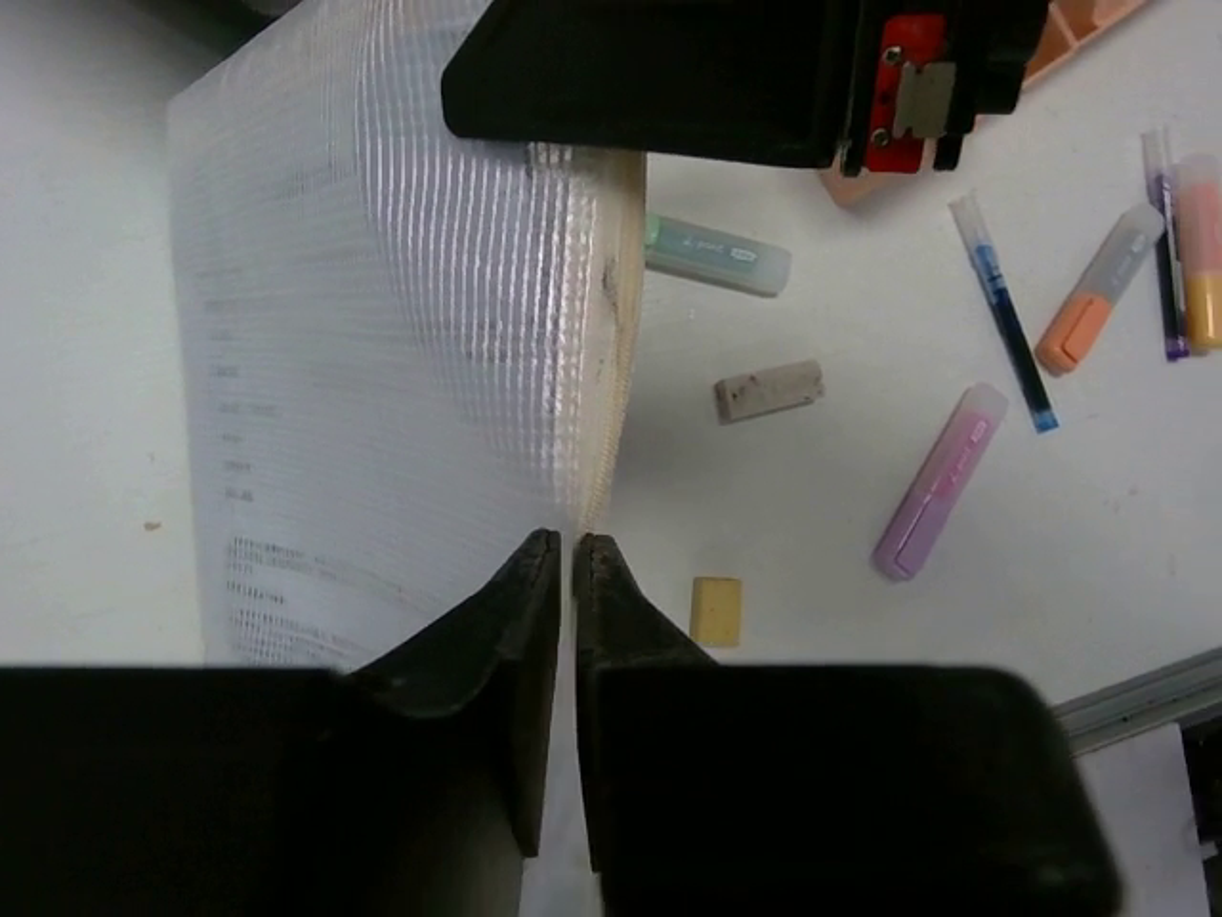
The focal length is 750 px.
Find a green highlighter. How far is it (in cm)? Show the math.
Position in the image: (684, 249)
Opposite edges: (708, 282), (721, 234)
Size in pixels = sqrt((721 - 708)^2 + (282 - 234)^2) = 50 px
Physical size: about 2.4 cm
Depth = focal length * physical size / size in pixels = 750 * 2.4 / 50 = 36.0 cm
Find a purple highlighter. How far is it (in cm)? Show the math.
Position in the image: (909, 539)
Opposite edges: (888, 577), (994, 389)
Size in pixels = sqrt((994 - 888)^2 + (577 - 389)^2) = 216 px
Physical size: about 12.1 cm
Depth = focal length * physical size / size in pixels = 750 * 12.1 / 216 = 42.0 cm
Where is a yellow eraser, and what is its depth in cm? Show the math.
Position in the image: (715, 597)
Opposite edges: (692, 611), (740, 614)
Size in pixels = sqrt((740 - 692)^2 + (614 - 611)^2) = 48 px
Physical size: about 2.4 cm
Depth = focal length * physical size / size in pixels = 750 * 2.4 / 48 = 37.5 cm
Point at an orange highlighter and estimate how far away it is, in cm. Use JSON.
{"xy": [1072, 335], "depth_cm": 41.7}
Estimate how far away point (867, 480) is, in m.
0.40
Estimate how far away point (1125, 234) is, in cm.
43.6
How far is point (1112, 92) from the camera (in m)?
0.45
